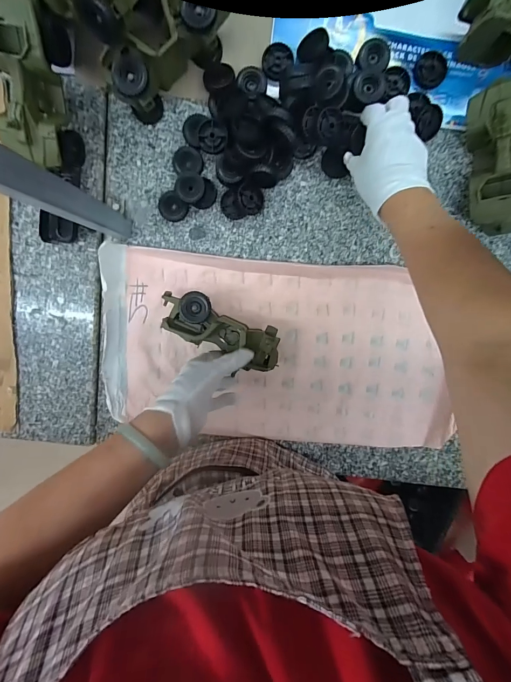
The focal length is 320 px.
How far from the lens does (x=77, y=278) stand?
0.51 m

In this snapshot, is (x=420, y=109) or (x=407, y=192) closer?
(x=407, y=192)

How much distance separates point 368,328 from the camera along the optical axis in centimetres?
51.9

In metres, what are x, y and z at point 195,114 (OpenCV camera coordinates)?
(-0.088, -0.332, 0.471)

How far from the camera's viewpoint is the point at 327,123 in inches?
17.21

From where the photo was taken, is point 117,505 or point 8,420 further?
point 8,420

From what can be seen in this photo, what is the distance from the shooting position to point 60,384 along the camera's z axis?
537 millimetres

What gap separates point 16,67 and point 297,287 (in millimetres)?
442

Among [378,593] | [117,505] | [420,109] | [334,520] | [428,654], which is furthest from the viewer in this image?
[420,109]

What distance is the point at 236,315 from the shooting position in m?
0.51

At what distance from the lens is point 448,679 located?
123mm

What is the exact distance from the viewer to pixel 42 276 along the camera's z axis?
51.1cm

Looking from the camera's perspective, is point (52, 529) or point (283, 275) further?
point (283, 275)

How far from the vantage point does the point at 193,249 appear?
0.51 m

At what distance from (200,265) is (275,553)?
1.369ft

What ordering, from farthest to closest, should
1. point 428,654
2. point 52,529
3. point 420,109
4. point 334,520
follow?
point 420,109
point 52,529
point 334,520
point 428,654

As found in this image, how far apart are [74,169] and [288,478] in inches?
20.06

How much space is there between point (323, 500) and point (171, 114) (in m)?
0.54

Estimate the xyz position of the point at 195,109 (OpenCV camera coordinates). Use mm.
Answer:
(-89, -342, 475)

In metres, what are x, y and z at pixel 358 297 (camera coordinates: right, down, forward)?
(0.164, -0.070, 0.512)

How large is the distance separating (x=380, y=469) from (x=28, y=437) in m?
0.61

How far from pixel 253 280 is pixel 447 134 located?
359 millimetres

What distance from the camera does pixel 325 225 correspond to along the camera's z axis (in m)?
0.50
